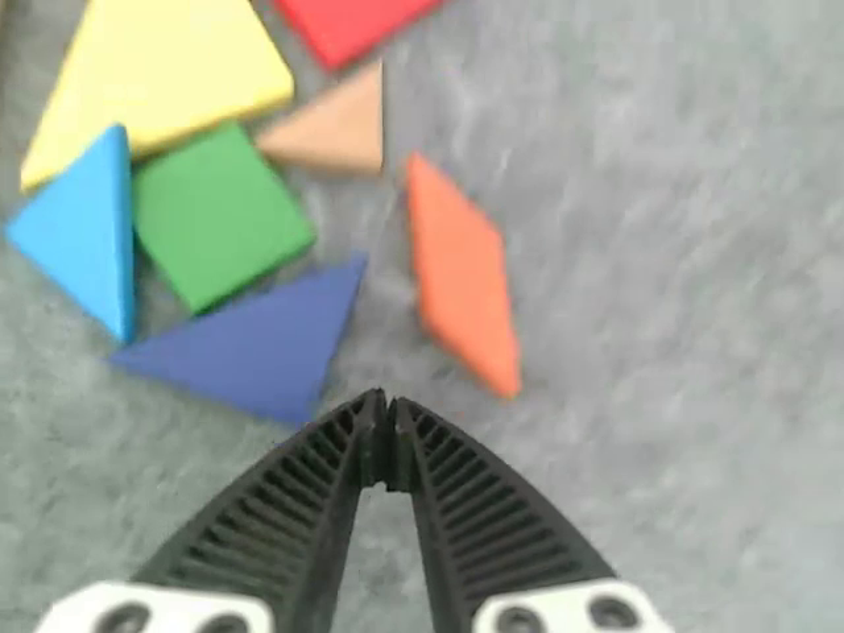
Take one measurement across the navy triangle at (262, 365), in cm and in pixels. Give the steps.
Physical size ≈ 3.1 cm
Edge pixels: (235, 303), (286, 421)
Size in the image = √((286 − 235)² + (421 − 303)²) = 129 px
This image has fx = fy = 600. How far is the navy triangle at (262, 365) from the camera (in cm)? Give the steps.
Distance from the camera = focal length × physical size / size in the image = 600 × 3.1 / 129 = 14.4 cm
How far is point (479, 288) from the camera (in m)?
0.174
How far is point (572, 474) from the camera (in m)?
0.185
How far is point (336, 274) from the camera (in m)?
0.156
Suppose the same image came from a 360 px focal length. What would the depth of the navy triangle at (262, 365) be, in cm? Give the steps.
Distance from the camera = focal length × physical size / size in the image = 360 × 3.1 / 129 = 8.7 cm
